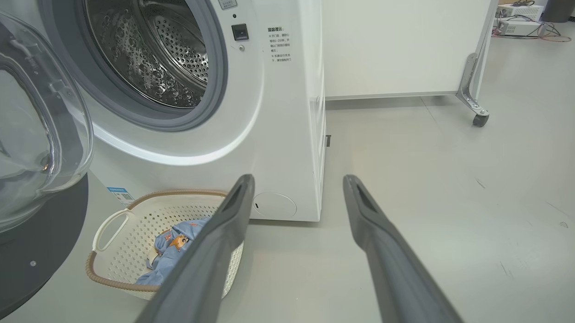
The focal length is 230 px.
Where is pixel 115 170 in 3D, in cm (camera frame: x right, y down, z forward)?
(-41.3, 2.2, 55.1)

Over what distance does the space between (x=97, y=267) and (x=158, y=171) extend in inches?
8.75

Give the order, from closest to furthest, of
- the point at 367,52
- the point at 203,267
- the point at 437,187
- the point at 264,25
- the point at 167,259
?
the point at 203,267 < the point at 264,25 < the point at 167,259 < the point at 437,187 < the point at 367,52

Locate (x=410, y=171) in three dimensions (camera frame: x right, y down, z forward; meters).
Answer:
(0.386, 0.032, 0.721)

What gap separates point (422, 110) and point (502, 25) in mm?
1707

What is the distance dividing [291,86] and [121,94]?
0.378m

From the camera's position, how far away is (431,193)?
2.109 feet

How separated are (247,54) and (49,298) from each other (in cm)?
74.3

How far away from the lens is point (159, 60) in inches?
27.15

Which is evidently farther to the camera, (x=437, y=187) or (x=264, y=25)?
(x=437, y=187)

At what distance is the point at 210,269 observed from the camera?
6.5 centimetres

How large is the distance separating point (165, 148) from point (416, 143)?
2.619 feet

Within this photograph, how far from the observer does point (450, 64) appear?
898 mm

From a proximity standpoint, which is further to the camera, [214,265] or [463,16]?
[463,16]

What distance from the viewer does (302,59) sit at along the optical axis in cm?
34.0

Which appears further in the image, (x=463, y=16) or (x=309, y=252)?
(x=463, y=16)

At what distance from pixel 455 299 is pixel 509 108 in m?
0.920

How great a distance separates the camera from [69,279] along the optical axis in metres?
0.559

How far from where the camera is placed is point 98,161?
53.8cm

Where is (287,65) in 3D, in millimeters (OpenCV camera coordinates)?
(-1, -140, 348)

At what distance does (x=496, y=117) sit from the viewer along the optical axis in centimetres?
89.8

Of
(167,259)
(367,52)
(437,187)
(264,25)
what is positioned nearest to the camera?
(264,25)

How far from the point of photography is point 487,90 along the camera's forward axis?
1.086 meters
